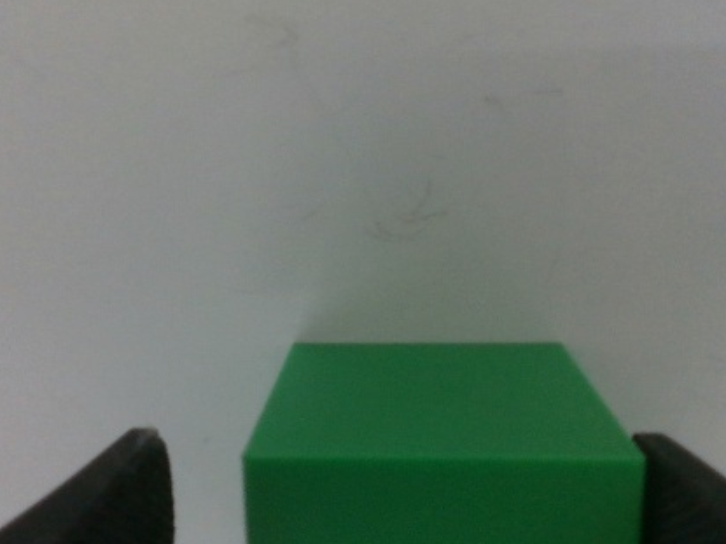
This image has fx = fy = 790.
[INFO] pixel <273, 14> vs pixel <627, 504> farther: Pixel <273, 14>.
[INFO] pixel <712, 518> vs pixel <448, 21> nearer: Pixel <712, 518>.
[INFO] pixel <72, 516> to pixel <448, 21> dist: 10 centimeters.
[INFO] measured depth of pixel <245, 415>: 16 centimeters.
[INFO] camera-to-pixel <72, 516> distance: 9 centimeters.
[INFO] camera range to pixel <425, 46>: 15 centimeters.
[INFO] point-to-point distance pixel <273, 14>–pixel <712, 518>: 11 centimeters.
